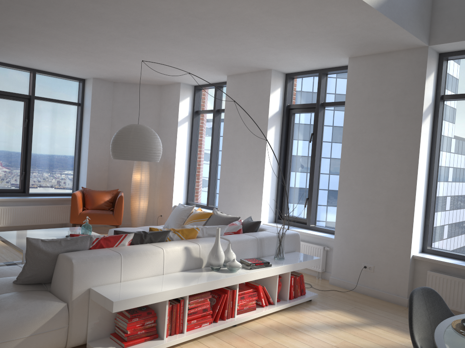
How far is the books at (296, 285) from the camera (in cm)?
454.0
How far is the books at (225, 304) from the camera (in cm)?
374.1
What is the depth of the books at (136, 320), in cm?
319.7
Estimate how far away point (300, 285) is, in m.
4.514
